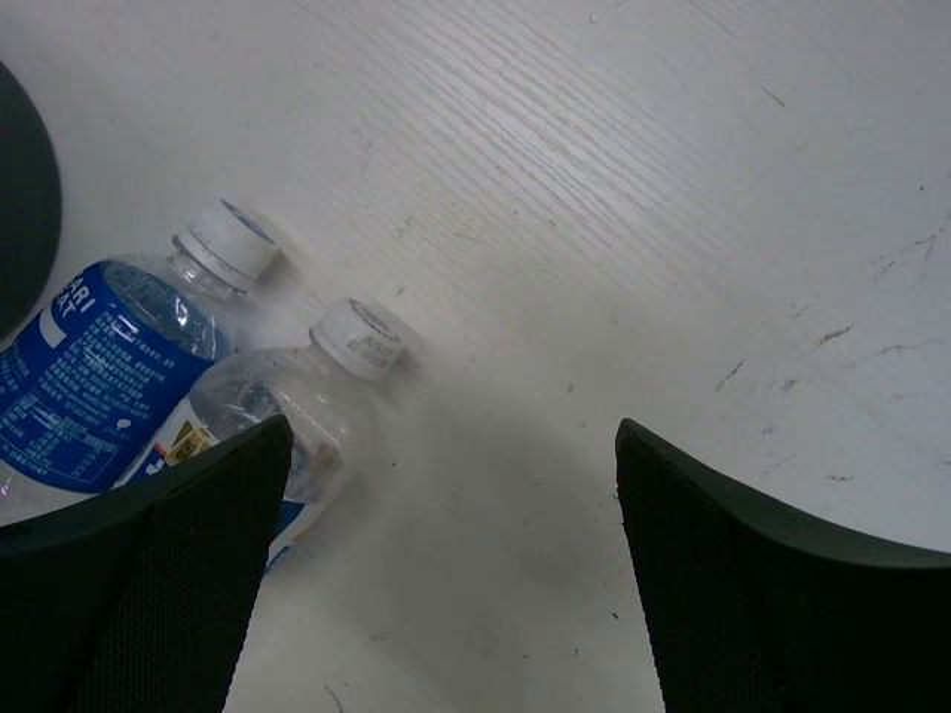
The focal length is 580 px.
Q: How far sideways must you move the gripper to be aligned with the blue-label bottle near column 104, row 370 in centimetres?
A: left: 11.9
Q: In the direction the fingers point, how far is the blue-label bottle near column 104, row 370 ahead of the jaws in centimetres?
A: 3.9
